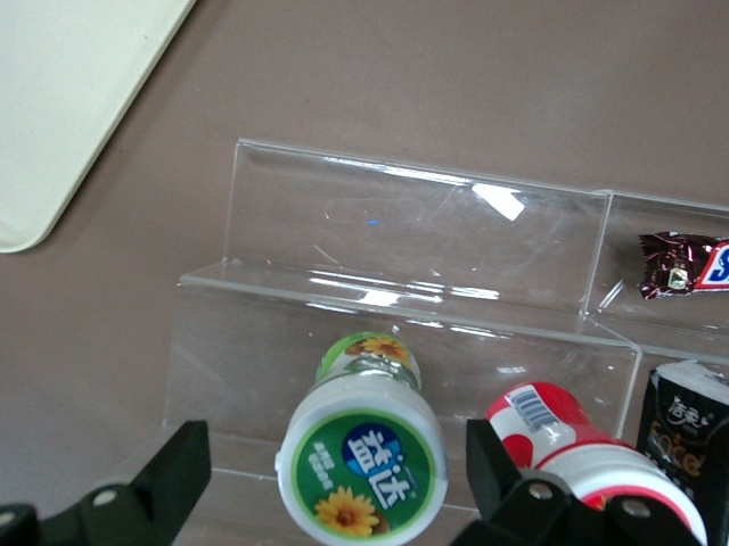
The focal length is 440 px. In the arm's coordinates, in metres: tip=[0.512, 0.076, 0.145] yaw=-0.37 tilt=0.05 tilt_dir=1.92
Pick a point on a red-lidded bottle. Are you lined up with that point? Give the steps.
Red-lidded bottle: pixel (567, 438)
Where the gripper would land: (342, 424)
Gap right in the image ≈ 0.082 m
Gap up in the image ≈ -0.010 m
Image right, in the arm's axes = (cos(yaw), sin(yaw)) = (cos(-0.37), sin(-0.37)) = (0.932, -0.362)
Image up, in the arm's axes = (-sin(yaw), cos(yaw)) = (0.362, 0.932)
Move = gap right * image right + gap up * image up = 0.082 * (0.932, -0.362) + (-0.010) * (0.362, 0.932) = (0.073, -0.039) m
Goal = tip + move = (0.512, 0.076) + (0.073, -0.039) = (0.585, 0.037) m
Length of the move = sqrt(0.073^2 + (-0.039)^2) = 0.083 m
Lined up (within 0.02 m)? 0.083 >= 0.02, so no
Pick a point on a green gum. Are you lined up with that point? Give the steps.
Green gum: pixel (361, 452)
Where the gripper would land: (342, 424)
Gap right in the image ≈ 0.009 m
Gap up in the image ≈ -0.001 m
Image right, in the arm's axes = (cos(yaw), sin(yaw)) = (cos(-0.37), sin(-0.37)) = (0.932, -0.362)
Image up, in the arm's axes = (-sin(yaw), cos(yaw)) = (0.362, 0.932)
Move = gap right * image right + gap up * image up = 0.009 * (0.932, -0.362) + (-0.001) * (0.362, 0.932) = (0.008, -0.004) m
Goal = tip + move = (0.512, 0.076) + (0.008, -0.004) = (0.520, 0.072) m
Length of the move = sqrt(0.008^2 + (-0.004)^2) = 0.009 m
Lined up (within 0.02 m)? 0.009 < 0.02, so yes
